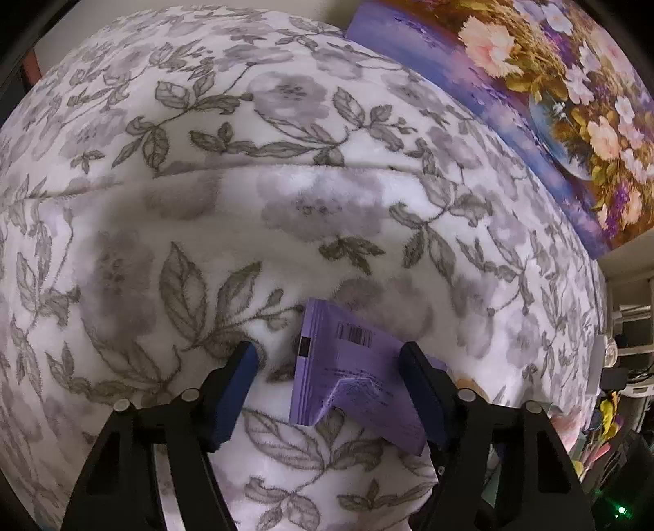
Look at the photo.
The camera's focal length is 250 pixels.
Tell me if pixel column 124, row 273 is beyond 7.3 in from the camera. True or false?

false

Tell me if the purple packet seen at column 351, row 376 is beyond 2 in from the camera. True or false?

true

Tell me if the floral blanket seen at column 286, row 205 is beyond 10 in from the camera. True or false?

false

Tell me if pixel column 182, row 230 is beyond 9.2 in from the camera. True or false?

false

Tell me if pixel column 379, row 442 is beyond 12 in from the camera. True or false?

false

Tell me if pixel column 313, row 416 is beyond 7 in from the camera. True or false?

false

